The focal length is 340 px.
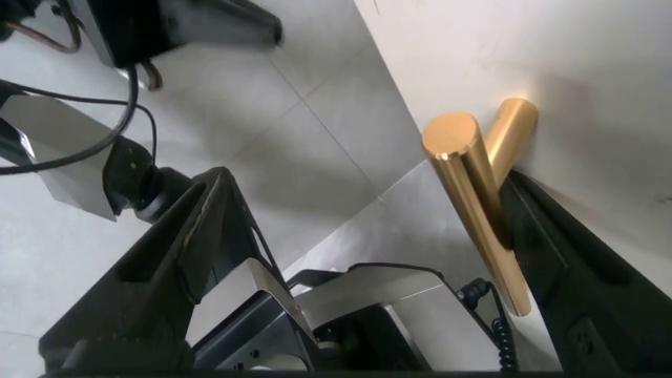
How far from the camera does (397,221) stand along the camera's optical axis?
1.085 metres

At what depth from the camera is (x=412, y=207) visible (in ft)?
3.496

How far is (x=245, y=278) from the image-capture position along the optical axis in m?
0.432

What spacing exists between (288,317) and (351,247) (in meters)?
0.749

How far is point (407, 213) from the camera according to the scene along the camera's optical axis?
106.8cm

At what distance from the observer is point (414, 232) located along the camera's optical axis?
103.5 centimetres

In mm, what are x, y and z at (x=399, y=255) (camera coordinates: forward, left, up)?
(1041, -195, -198)

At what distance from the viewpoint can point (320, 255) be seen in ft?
4.037

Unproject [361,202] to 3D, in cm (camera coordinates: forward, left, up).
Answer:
(108.2, -8.5, -3.8)

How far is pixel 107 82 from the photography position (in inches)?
23.16

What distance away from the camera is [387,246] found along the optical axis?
1.078 m

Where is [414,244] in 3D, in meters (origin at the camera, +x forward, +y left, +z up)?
(1.021, -0.235, -0.160)

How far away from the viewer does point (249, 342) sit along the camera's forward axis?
421 mm
